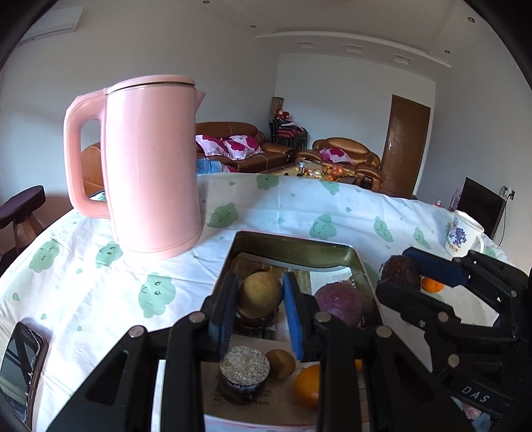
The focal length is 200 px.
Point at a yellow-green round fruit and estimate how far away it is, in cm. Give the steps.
Pixel: (261, 290)
Endpoints: (260, 271), (260, 317)
Size in pixels = 317 - 271 = 46 px
Real size ~ 2.7 cm
Distance = focal length * real size / size in pixels = 200 * 2.7 / 46 = 11.7 cm
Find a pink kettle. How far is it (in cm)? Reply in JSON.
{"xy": [146, 116], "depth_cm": 16.6}
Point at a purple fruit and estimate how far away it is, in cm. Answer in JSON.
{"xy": [340, 299], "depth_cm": 15.6}
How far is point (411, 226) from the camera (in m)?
0.378
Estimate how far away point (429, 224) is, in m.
0.380
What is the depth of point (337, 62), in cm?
299.5
